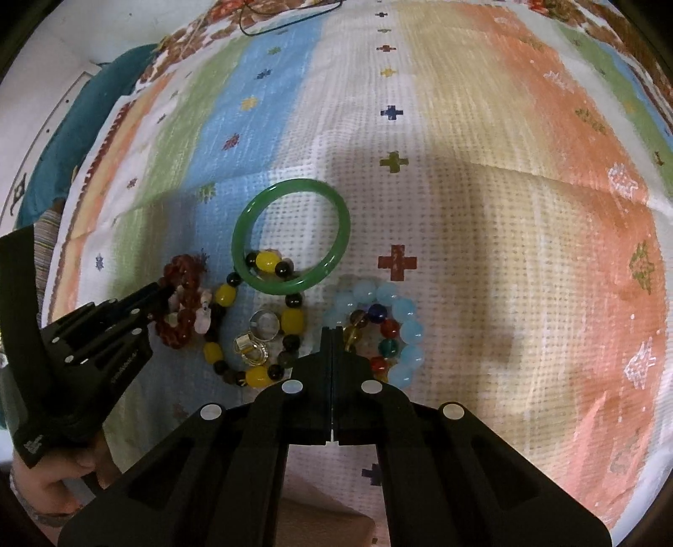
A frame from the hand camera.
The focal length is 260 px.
Between the point at (258,140) and the point at (183,134), the lens is nearest to the point at (258,140).
The estimated depth of the point at (115,293) from the camera is 197 mm.
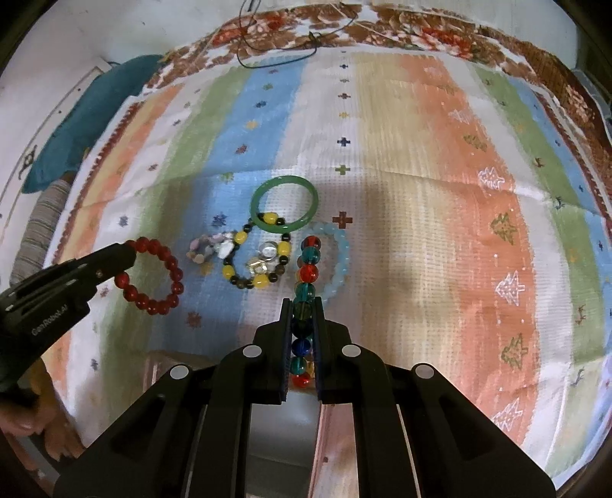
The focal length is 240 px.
The estimated depth of the point at (385,279) from the camera is 200 mm.
